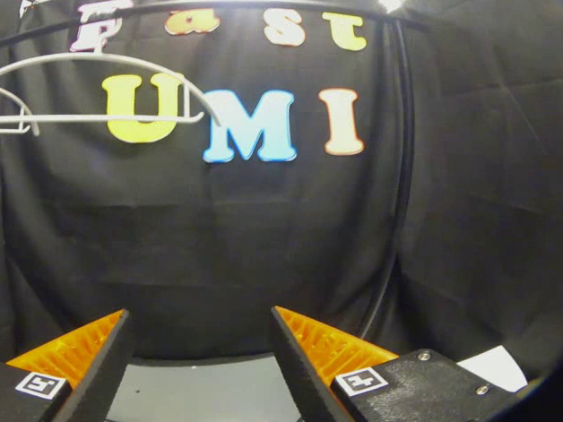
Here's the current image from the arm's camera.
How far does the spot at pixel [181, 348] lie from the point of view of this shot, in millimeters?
1085 millimeters.

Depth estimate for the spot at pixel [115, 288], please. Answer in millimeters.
It's 951 millimeters away.

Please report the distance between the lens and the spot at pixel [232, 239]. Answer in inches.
41 inches from the camera.

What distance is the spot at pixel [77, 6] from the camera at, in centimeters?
Its depth is about 71 centimeters.

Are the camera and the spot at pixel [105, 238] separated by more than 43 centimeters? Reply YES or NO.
YES

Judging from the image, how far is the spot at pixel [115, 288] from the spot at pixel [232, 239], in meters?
Roughly 0.52 meters.

